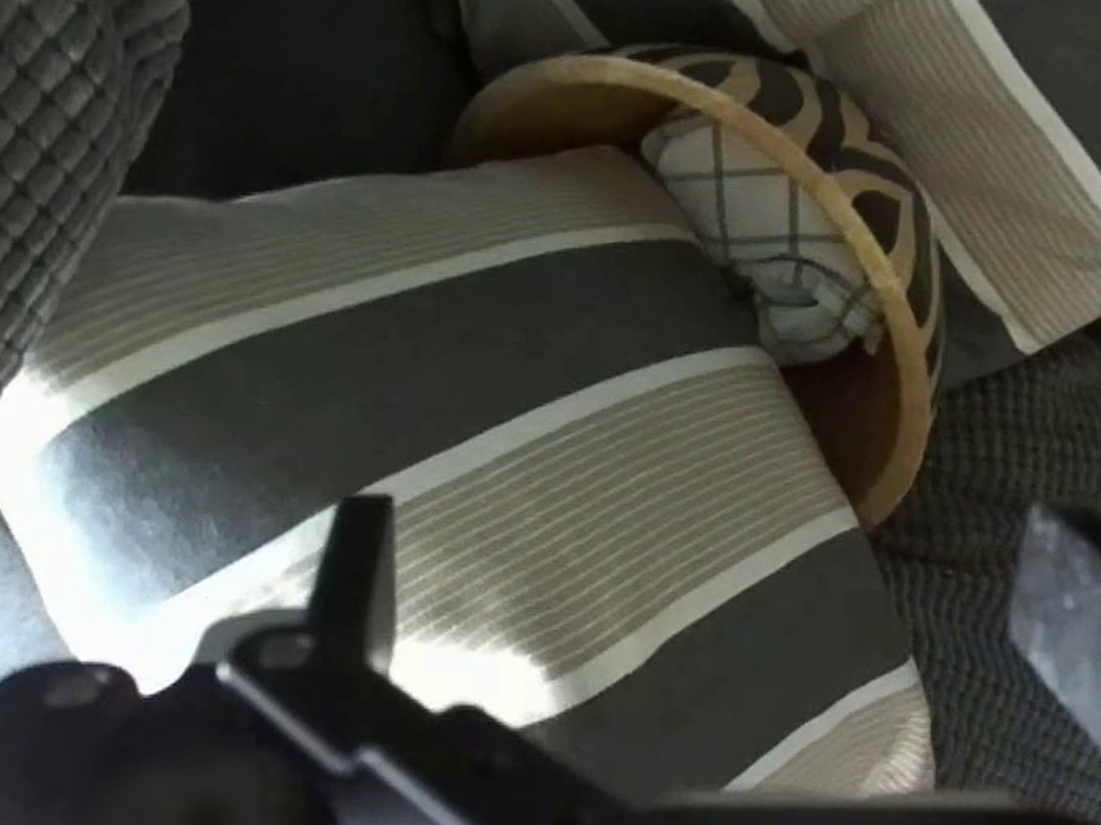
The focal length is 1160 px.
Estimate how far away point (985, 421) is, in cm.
75.7
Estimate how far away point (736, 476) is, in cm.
48.2
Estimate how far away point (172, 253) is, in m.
0.425
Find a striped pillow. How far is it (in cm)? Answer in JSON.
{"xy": [456, 338], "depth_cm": 44.3}
